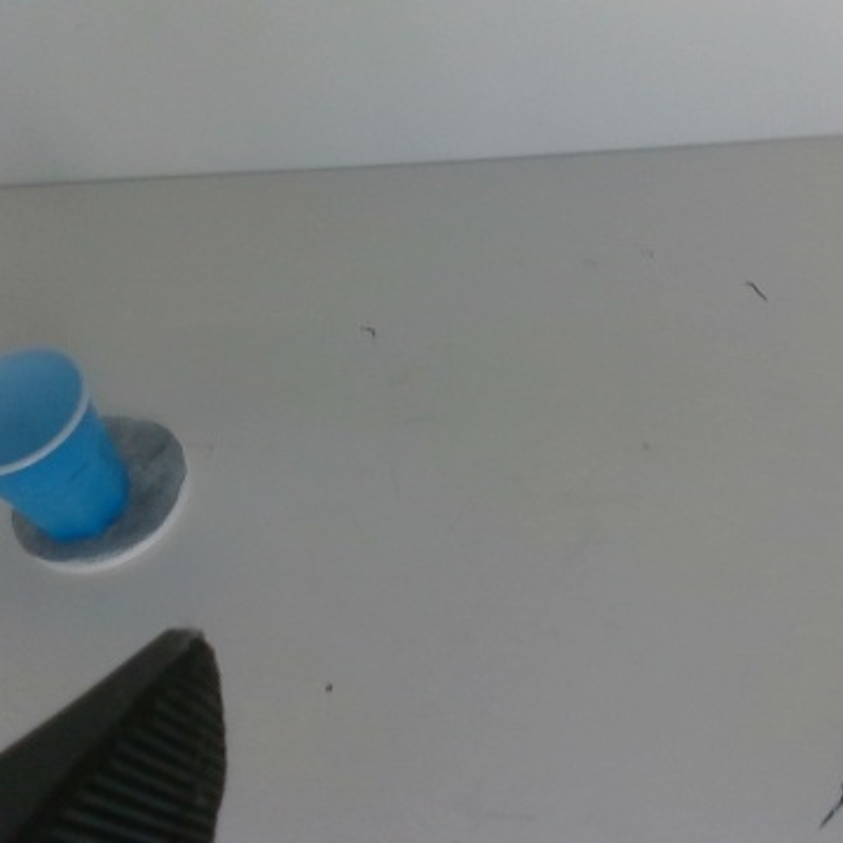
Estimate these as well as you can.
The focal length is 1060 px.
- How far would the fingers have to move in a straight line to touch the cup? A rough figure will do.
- 399 mm.
